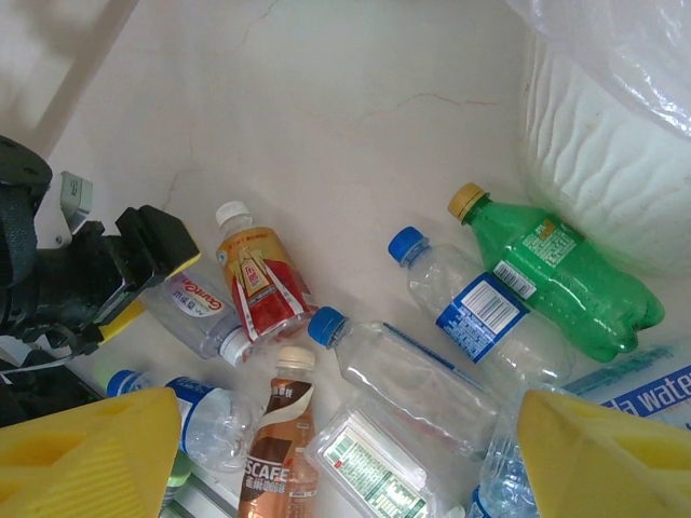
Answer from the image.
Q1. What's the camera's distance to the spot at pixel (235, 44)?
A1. 0.478 m

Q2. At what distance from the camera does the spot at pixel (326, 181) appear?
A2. 0.412 m

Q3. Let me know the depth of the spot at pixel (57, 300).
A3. 0.274 m

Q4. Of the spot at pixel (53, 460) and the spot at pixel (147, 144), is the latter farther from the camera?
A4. Yes

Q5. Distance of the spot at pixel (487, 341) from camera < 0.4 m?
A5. Yes

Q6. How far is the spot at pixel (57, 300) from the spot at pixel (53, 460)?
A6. 0.244 m

